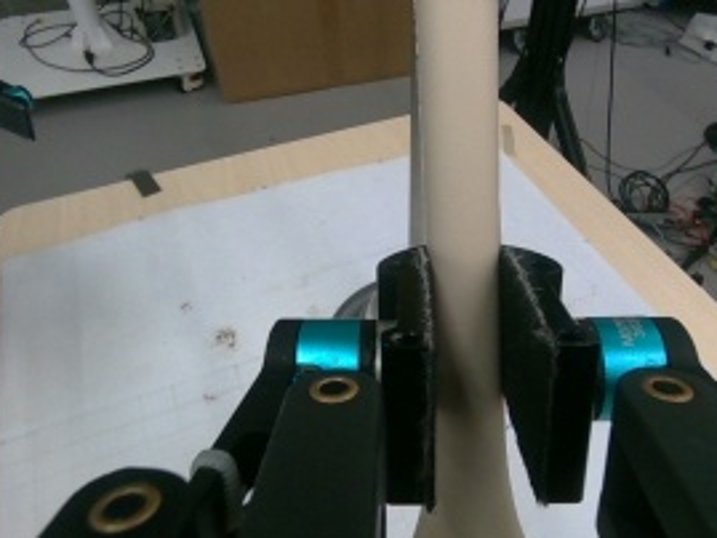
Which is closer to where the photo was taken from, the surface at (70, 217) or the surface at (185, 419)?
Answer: surface at (185, 419)
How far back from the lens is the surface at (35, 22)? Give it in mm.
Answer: 2256
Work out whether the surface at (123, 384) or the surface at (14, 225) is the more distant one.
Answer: surface at (14, 225)
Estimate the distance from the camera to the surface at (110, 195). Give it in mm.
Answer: 633
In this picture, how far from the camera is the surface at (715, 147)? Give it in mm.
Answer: 1737
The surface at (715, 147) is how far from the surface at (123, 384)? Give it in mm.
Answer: 1891
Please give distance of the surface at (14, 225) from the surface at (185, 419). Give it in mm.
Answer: 325
